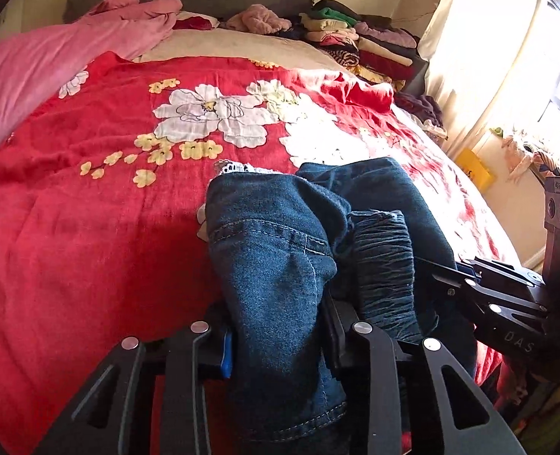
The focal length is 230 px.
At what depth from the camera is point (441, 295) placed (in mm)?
115

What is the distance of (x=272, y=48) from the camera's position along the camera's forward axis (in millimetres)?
844

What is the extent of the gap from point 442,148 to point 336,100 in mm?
1418

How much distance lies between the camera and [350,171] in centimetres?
19.3

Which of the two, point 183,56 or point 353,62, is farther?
point 353,62

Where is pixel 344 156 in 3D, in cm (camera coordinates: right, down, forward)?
(8.5, -9.3, 29.3)

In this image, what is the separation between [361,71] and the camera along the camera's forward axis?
1356 mm

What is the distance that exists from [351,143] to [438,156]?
227 mm

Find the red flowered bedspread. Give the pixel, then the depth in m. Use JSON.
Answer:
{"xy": [89, 232], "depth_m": 0.139}

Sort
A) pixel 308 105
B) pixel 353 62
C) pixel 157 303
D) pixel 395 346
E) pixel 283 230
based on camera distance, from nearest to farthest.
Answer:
1. pixel 395 346
2. pixel 283 230
3. pixel 157 303
4. pixel 308 105
5. pixel 353 62

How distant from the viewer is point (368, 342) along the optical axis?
68mm

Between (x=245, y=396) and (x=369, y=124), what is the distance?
0.47m

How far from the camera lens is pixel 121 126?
0.21 m

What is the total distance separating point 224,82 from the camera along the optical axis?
32.5cm

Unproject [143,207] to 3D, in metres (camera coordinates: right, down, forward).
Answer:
(-0.111, -0.017, 0.168)

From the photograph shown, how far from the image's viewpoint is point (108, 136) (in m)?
0.20

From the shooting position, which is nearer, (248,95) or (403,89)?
(248,95)

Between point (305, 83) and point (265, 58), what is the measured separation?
39.4 cm
